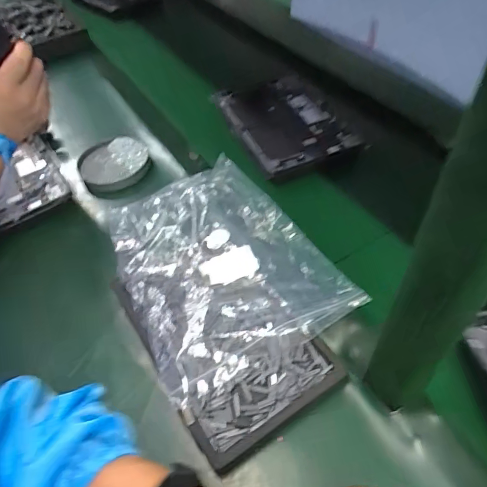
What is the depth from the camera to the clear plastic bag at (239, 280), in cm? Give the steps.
Edge pixels: (166, 393), (362, 289)
True size across the view ≈ 27.0 cm
Size in pixels = √((362 - 166)² + (393 - 289)²) = 222 px
Focal length ≈ 410 px
Distance = focal length · true size / size in pixels = 410 · 27.0 / 222 = 49.9 cm
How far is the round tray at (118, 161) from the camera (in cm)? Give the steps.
Edge pixels: (81, 177), (148, 151)
True size across the view ≈ 11.6 cm
Size in pixels = √((148 - 81)² + (177 - 151)²) = 72 px
Distance = focal length · true size / size in pixels = 410 · 11.6 / 72 = 66.1 cm
